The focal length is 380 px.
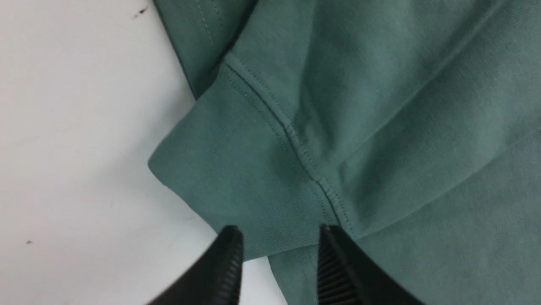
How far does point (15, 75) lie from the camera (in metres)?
0.173

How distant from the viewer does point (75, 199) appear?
19.6cm

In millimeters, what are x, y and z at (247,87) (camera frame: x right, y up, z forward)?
(-11, 30, 164)

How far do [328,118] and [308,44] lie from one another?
0.033 metres

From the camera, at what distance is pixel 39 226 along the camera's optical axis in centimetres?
20.4

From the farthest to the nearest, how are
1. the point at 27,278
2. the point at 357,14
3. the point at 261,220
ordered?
the point at 27,278, the point at 261,220, the point at 357,14

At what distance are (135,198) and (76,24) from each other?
8.4cm

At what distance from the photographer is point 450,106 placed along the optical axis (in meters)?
0.160

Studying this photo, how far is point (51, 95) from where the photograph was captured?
17.5cm

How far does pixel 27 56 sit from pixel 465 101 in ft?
0.621

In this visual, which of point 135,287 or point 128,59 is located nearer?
point 128,59

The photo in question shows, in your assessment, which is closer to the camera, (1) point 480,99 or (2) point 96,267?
(1) point 480,99

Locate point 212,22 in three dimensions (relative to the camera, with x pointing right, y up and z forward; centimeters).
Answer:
(-2.4, 5.5, 15.5)

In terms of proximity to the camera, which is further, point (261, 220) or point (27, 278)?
point (27, 278)

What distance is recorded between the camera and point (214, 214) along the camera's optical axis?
18.4cm

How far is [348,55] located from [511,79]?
0.067 meters

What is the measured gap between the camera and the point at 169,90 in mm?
169

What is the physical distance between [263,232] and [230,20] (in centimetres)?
9.8

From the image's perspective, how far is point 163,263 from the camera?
0.206 m

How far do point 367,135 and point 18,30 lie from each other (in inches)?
6.23

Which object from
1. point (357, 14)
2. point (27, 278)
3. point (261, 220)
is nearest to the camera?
point (357, 14)

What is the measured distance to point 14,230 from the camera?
207 millimetres

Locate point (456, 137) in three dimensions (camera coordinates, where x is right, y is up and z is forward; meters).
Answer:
(0.079, 0.008, 0.164)
